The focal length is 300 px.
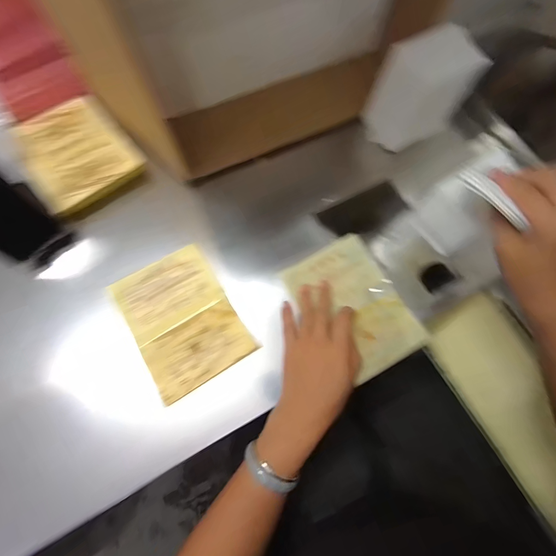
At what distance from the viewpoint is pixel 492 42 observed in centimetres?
100.3

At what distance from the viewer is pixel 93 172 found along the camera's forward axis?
410mm

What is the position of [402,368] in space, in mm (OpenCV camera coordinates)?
(209, 152, 511)

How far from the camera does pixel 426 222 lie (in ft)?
1.279

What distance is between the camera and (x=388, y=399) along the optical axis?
511mm

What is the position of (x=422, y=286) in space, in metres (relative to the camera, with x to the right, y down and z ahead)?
(0.257, 0.015, 0.540)

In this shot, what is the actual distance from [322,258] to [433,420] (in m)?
0.328

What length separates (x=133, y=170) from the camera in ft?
1.408

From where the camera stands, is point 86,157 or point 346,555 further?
point 86,157

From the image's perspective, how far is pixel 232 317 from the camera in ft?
1.217

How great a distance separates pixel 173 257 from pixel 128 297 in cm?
7.0

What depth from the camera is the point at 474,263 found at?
39.7cm

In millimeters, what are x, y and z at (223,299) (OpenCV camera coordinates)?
(-67, 26, 376)

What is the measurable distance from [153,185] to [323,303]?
1.026 ft

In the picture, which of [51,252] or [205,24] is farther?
[51,252]

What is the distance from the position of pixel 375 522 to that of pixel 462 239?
0.356 m

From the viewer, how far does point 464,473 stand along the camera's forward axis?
0.450 meters

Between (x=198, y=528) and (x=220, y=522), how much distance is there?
1.00 inches

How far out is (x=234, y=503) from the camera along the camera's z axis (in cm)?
29.6

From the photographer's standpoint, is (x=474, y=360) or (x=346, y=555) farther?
(x=474, y=360)

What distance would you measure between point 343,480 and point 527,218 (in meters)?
0.357
